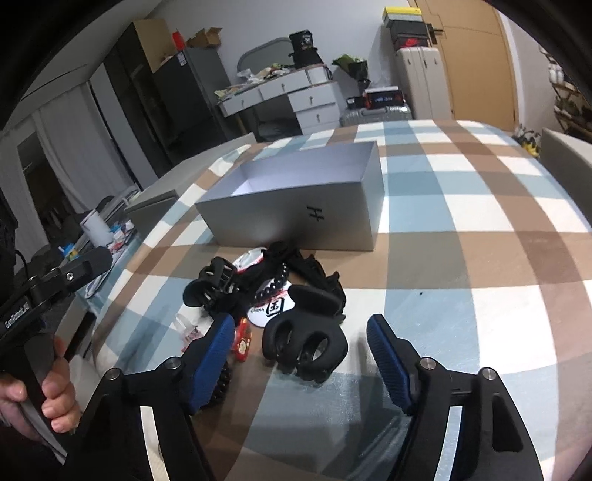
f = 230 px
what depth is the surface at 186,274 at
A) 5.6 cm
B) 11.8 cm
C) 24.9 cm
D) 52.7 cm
C
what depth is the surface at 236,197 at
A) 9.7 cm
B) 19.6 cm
B
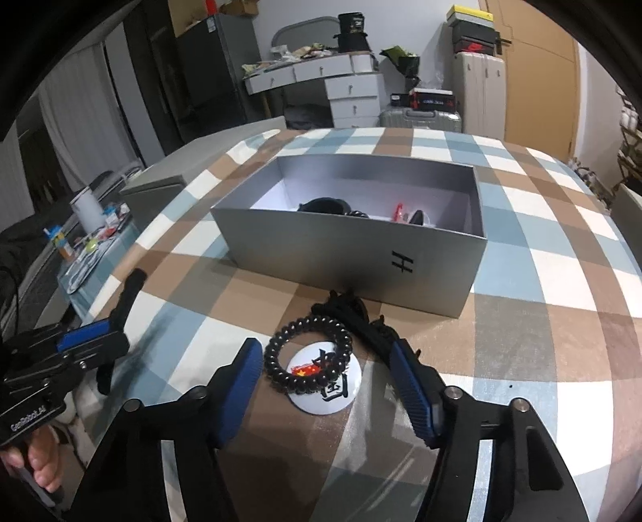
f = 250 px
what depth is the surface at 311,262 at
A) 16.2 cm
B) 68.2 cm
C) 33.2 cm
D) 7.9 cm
A
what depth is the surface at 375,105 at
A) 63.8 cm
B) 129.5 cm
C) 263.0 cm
B
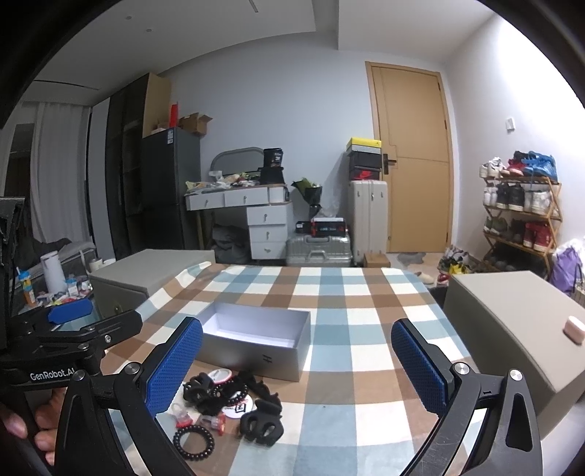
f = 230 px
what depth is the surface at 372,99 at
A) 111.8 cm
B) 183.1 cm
B
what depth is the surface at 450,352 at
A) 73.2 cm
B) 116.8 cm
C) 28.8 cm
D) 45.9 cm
C
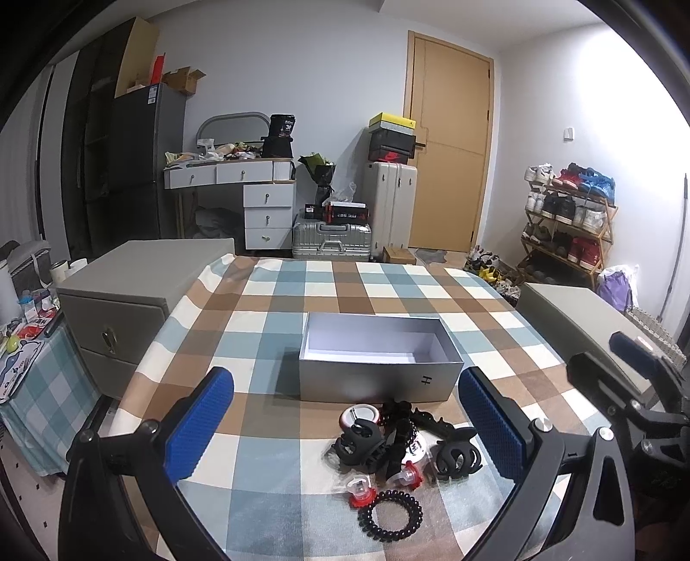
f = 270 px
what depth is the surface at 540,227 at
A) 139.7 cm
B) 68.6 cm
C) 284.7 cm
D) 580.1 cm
A
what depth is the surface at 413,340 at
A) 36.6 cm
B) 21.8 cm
A
